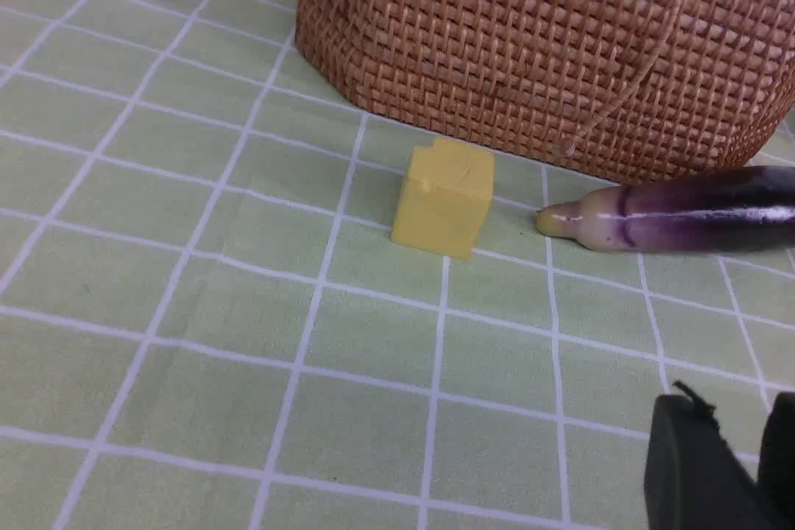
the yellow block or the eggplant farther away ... eggplant
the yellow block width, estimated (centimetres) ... 3.5
